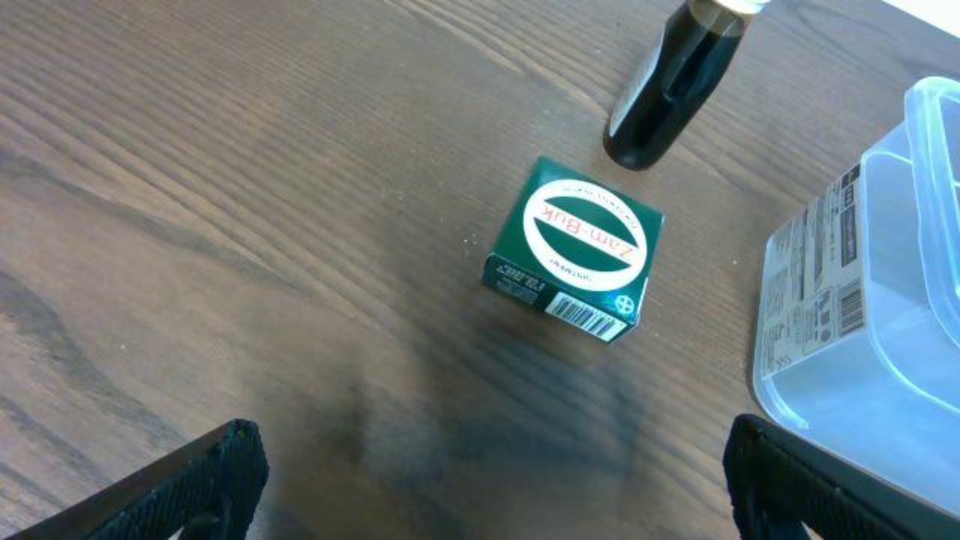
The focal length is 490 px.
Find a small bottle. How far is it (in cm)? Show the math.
Position in the image: (678, 75)
Edges: (649, 55), (709, 92)
Apparent span = √((709 − 649)² + (92 − 55)²) = 70 px
Real span ≈ 3.3 cm
Depth = focal length × real span ÷ apparent span = 490 × 3.3 ÷ 70 = 23.1 cm
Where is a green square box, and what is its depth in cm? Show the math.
Position in the image: (572, 257)
Edges: (508, 217), (646, 284)
Apparent span = √((646 − 508)² + (284 − 217)²) = 153 px
Real span ≈ 6.3 cm
Depth = focal length × real span ÷ apparent span = 490 × 6.3 ÷ 153 = 20.2 cm
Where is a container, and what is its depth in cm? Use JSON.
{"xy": [858, 335], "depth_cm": 15.3}
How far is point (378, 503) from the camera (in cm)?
16.4
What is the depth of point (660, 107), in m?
0.232
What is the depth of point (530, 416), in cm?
19.0
